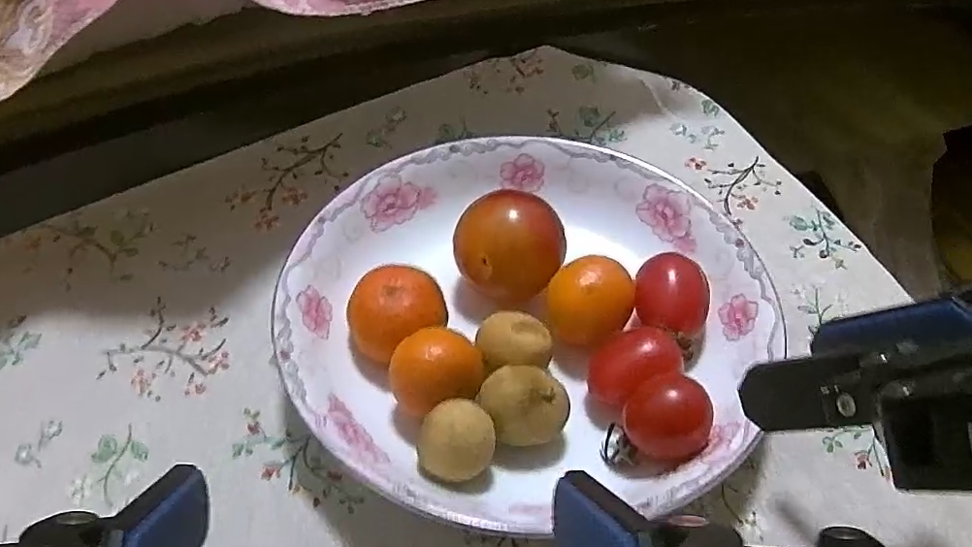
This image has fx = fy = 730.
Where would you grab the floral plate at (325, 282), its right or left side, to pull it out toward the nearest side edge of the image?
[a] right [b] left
[b]
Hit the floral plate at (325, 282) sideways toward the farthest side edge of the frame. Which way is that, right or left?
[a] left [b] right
[b]
